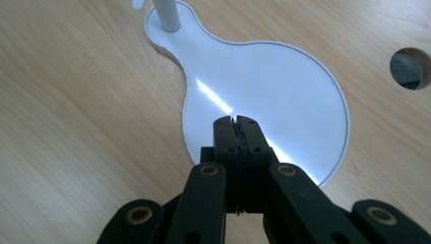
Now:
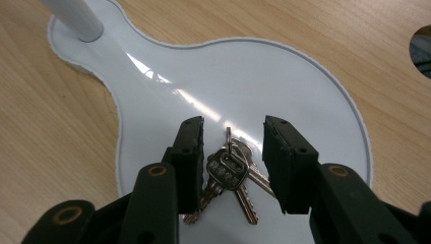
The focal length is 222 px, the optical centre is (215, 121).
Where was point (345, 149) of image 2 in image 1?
[332, 124]
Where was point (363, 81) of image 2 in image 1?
[353, 82]
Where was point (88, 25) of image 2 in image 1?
[174, 22]
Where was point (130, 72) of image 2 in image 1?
[196, 56]
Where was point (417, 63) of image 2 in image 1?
[394, 74]
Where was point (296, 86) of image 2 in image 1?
[305, 79]
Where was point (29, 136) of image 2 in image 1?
[124, 91]
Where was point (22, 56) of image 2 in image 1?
[122, 37]
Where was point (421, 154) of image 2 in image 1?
[385, 135]
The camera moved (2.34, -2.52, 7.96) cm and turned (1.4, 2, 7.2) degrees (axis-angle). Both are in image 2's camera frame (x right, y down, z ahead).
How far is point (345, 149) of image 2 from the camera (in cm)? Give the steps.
Match in image 1: (332, 124)
Lens distortion: small
Corrected for the turn = (332, 124) rotated by (-1.4, -2, -7.2) degrees = (322, 115)
Shift in y = 115 − 149 = -34 px
Pixels from centre = 115 − 121 = -6 px
Depth = (focal length × move down − pixels from centre × move ahead) ÷ shift = (222 × (-2.52) − (-6) × 7.96) ÷ (-34) = (-559.44 − (-47.76)) ÷ (-34) = -511.68 ÷ (-34) = 15.0 cm
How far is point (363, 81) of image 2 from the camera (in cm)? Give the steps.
Match in image 1: (353, 82)
Lens distortion: small
Corrected for the turn = (353, 82) rotated by (-1.4, -2, -7.2) degrees = (336, 72)
Shift in x = 336 − 363 = -27 px
Pixels from centre = 336 − 215 = 121 px
Depth = (focal length × move right − pixels from centre × move ahead) ÷ shift = (222 × 2.34 − 121 × 7.96) ÷ (-27) = (519.48 − 963.16) ÷ (-27) = -443.68 ÷ (-27) = 16.4 cm
